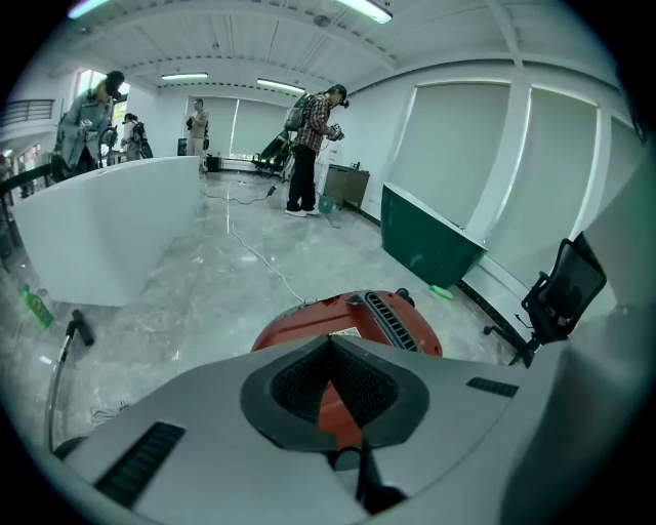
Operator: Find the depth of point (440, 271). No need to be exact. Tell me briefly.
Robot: 1.2 m.
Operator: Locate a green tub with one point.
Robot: (431, 241)
